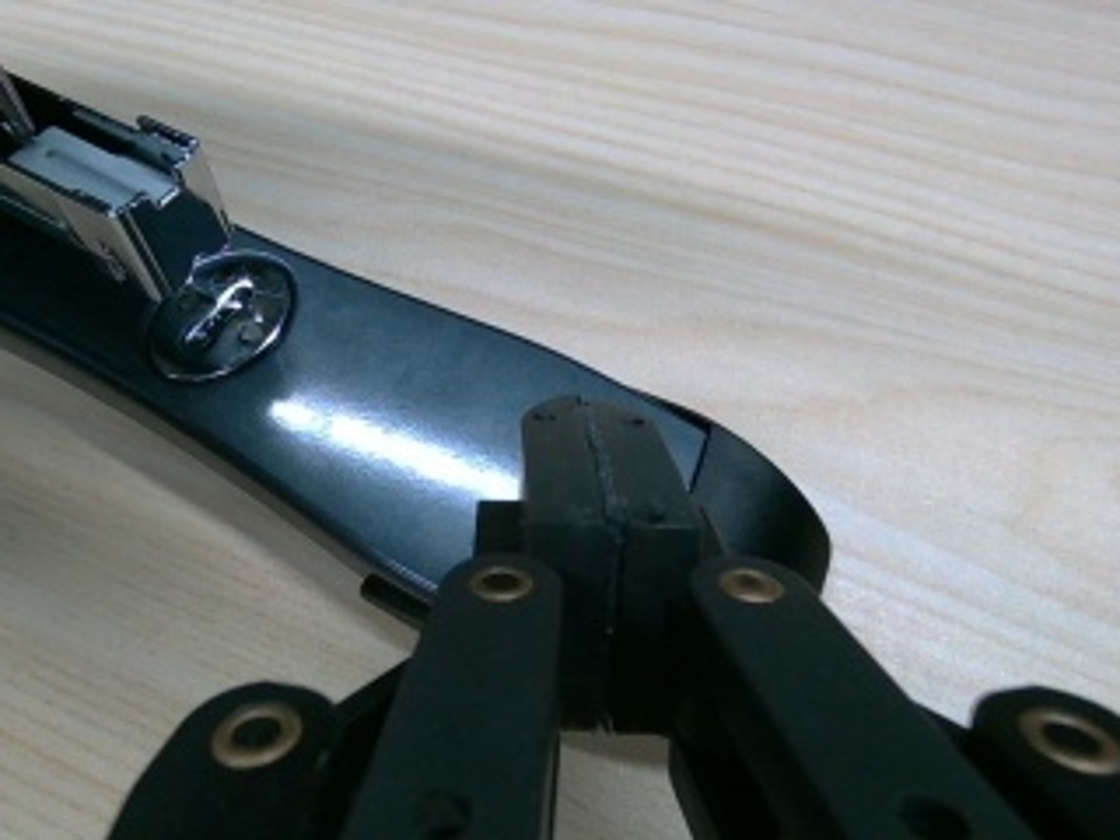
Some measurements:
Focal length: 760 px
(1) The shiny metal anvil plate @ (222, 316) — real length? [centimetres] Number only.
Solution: 2.6
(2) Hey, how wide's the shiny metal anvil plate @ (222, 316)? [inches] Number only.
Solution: 0.7
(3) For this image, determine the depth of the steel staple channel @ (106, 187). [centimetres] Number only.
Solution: 11.3
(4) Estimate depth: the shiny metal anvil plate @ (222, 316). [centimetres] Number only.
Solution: 12.6
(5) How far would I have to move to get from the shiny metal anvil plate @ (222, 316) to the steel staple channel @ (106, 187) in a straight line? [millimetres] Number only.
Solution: 25
